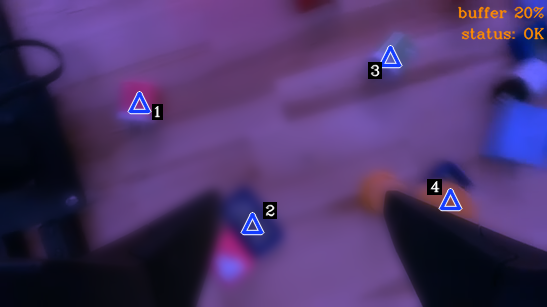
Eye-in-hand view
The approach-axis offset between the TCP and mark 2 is 130 mm.
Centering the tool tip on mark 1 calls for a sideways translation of 128 mm left.
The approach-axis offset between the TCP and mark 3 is 167 mm.
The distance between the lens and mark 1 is 239 mm.
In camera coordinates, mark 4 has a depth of 184 mm.
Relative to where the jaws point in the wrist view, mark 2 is 95 mm down.
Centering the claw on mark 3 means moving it 93 mm right and 56 mm up.
